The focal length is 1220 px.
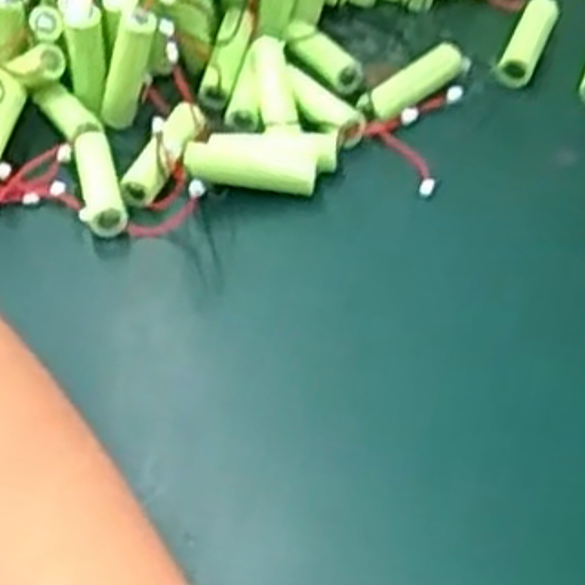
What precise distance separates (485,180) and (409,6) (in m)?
0.138

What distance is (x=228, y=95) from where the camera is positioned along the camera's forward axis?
50.7cm

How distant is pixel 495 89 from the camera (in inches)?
19.92

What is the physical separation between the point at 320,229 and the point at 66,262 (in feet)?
0.316

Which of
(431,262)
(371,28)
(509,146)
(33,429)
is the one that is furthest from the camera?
(371,28)

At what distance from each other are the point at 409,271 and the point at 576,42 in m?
0.159

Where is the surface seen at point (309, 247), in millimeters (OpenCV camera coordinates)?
(6, -16, 442)

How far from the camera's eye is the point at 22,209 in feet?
1.542

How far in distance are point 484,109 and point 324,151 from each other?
0.257 feet

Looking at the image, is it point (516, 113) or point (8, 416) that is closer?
point (8, 416)

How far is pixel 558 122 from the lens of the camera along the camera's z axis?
1.603 ft

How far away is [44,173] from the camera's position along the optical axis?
1.529 feet

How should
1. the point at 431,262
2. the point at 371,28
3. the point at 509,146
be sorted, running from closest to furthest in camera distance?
the point at 431,262 → the point at 509,146 → the point at 371,28

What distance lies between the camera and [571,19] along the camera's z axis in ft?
1.770

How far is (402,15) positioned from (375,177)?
0.127 meters

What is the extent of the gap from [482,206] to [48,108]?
18.2cm

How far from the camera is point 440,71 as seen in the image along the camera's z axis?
1.662 feet

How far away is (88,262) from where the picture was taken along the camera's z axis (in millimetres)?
456

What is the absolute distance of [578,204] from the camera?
17.48 inches

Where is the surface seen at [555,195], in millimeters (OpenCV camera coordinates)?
(96, -35, 449)

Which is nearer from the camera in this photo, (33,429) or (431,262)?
(33,429)

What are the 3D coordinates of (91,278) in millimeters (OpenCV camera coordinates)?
(-74, -5, 450)
